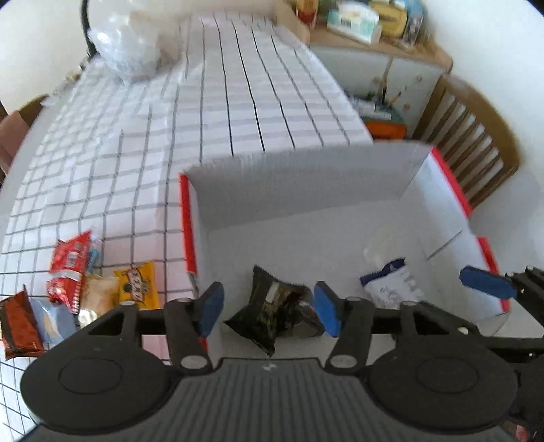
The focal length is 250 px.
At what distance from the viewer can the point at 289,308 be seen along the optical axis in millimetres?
232

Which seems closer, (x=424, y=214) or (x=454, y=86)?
(x=424, y=214)

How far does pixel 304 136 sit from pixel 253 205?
7.27 inches

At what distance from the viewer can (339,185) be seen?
11.17 inches

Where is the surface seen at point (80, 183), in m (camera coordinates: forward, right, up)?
(0.333, -0.314, 0.073)

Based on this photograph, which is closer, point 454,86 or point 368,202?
point 368,202

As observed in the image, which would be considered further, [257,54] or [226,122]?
[257,54]

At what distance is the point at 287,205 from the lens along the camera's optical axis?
0.294 metres

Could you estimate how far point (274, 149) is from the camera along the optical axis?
377mm

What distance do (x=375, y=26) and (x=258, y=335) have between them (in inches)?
34.01

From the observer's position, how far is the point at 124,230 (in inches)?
11.75

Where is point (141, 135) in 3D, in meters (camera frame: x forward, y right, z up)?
(0.377, -0.218, 0.158)

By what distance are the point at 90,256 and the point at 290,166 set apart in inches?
10.53

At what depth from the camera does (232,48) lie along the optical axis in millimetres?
559

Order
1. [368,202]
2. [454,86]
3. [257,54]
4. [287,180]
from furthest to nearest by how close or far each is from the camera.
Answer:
[454,86], [257,54], [368,202], [287,180]

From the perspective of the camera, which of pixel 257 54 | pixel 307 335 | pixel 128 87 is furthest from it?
pixel 257 54

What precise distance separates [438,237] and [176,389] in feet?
1.035

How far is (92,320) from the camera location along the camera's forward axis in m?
0.207

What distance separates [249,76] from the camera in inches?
19.15

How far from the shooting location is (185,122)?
396mm

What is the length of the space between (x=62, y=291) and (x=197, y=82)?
45.2 centimetres

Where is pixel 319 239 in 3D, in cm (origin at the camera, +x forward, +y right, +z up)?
(30.4, 6.0, -1.4)

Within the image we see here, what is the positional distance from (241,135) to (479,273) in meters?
0.371
